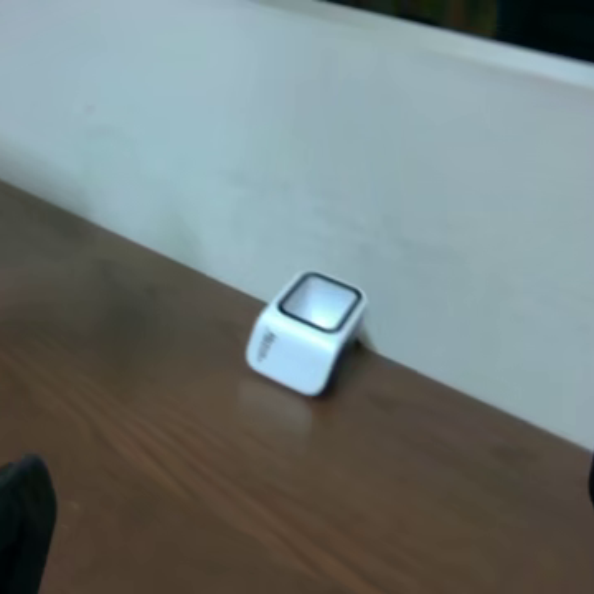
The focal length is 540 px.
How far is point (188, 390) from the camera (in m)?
0.490
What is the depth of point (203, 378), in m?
0.513
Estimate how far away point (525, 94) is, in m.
0.533
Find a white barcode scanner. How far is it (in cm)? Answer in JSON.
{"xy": [306, 327], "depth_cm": 52.1}
